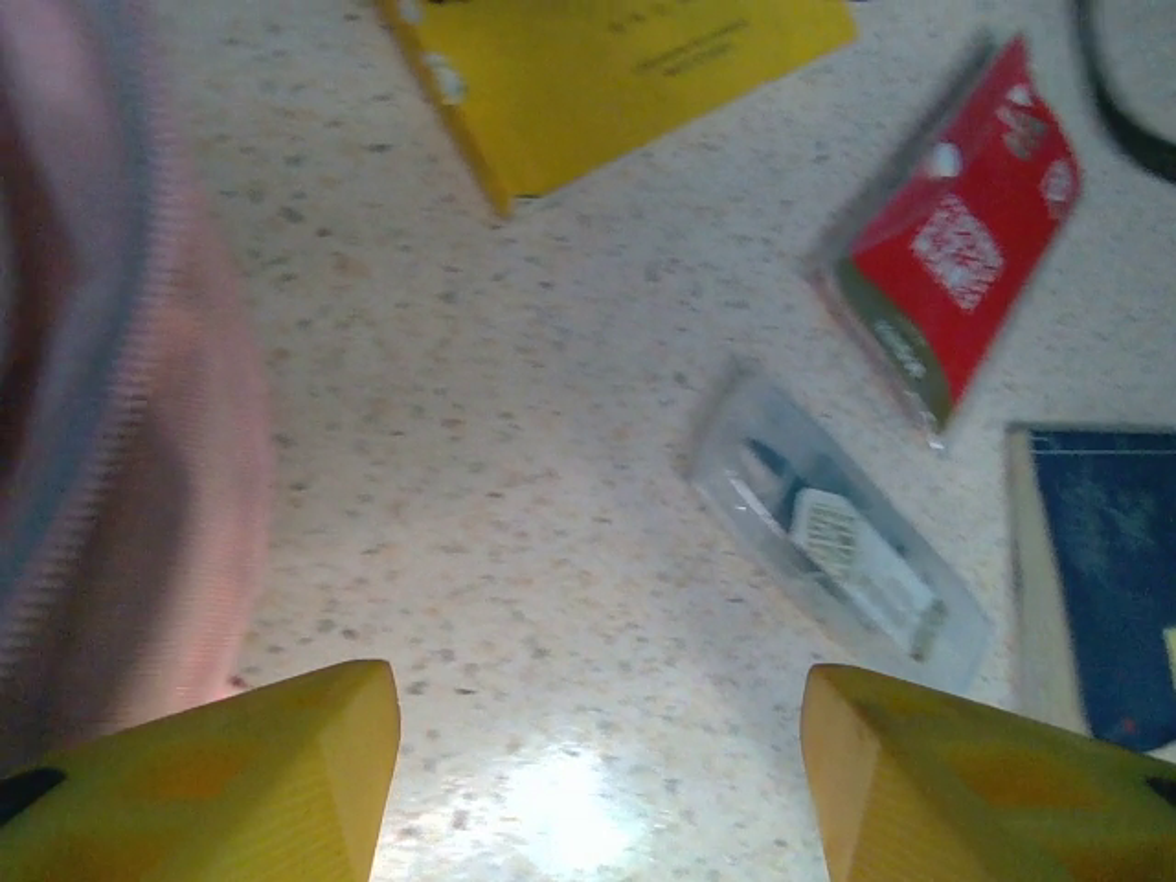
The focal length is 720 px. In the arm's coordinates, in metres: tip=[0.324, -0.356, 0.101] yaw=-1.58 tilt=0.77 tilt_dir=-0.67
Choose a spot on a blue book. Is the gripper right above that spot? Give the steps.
Blue book: pixel (1103, 588)
Spot straight below the gripper: (410, 620)
Offset right in the image ≈ 0.278 m
Offset up in the image ≈ -0.004 m
Image right, in the arm's axes = (cos(yaw), sin(yaw)) = (cos(-1.58), sin(-1.58)) = (-0.009, -1.000)
Image up, in the arm's axes = (-sin(yaw), cos(yaw)) = (1.000, -0.009)
Move = offset right · image right + offset up · image up = 0.278 · (-0.009, -1.000) + (-0.004) · (1.000, -0.009) = (-0.007, -0.278) m
New position = tip + move = (0.324, -0.356) + (-0.007, -0.278) = (0.317, -0.634) m
Length of the move = √((-0.007)² + (-0.278)²) = 0.278 m
Lined up (within 0.02 m)? 0.278 ≥ 0.02, so no
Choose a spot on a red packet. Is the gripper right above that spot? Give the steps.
Red packet: pixel (956, 241)
Spot straight below the gripper: (410, 620)
Offset right in the image ≈ 0.197 m
Offset up in the image ≈ 0.127 m
Image right, in the arm's axes = (cos(yaw), sin(yaw)) = (cos(-1.58), sin(-1.58)) = (-0.009, -1.000)
Image up, in the arm's axes = (-sin(yaw), cos(yaw)) = (1.000, -0.009)
Move = offset right · image right + offset up · image up = 0.197 · (-0.009, -1.000) + 0.127 · (1.000, -0.009) = (0.125, -0.198) m
New position = tip + move = (0.324, -0.356) + (0.125, -0.198) = (0.449, -0.554) m
Length of the move = √(0.125² + (-0.198)²) = 0.234 m
Lined up (within 0.02 m)? 0.234 ≥ 0.02, so no
